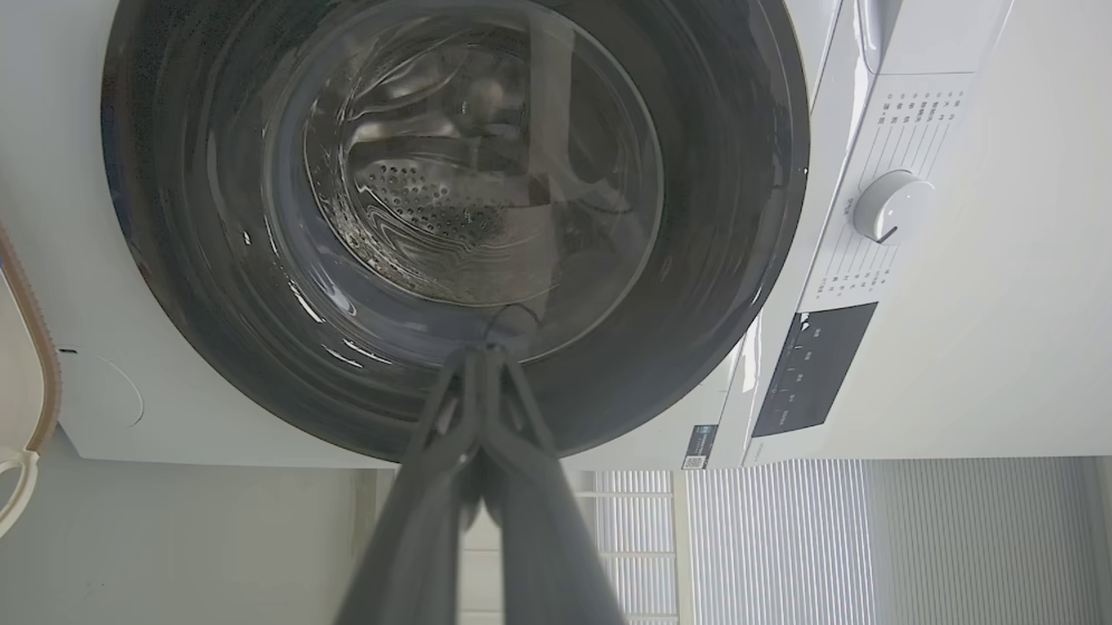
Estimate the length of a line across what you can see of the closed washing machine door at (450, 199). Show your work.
Real size ≈ 48.4 cm
Edges: (120, 199), (802, 199)
Size in the image = 802 - 120 = 682 px
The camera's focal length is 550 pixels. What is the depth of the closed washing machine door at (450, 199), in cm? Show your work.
Distance = focal length · real size / size in the image = 550 · 48.4 / 682 = 39.0 cm
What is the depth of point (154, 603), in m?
0.78
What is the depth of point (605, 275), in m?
0.46
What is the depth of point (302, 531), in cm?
132.5
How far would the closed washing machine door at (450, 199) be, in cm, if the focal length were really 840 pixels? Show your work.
Distance = focal length · real size / size in the image = 840 · 48.4 / 682 = 59.6 cm
